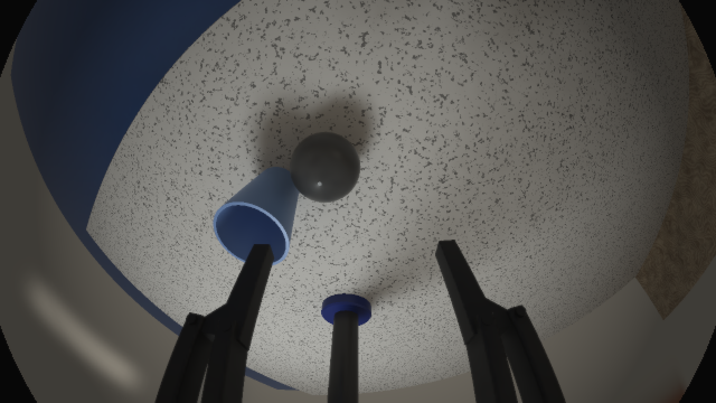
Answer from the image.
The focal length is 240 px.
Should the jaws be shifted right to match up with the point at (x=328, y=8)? No
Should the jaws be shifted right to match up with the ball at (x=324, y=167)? No
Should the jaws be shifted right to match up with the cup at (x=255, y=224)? No
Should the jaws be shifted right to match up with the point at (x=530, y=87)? Yes
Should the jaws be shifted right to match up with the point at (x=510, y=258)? Yes
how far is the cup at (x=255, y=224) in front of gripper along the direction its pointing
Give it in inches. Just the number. 5
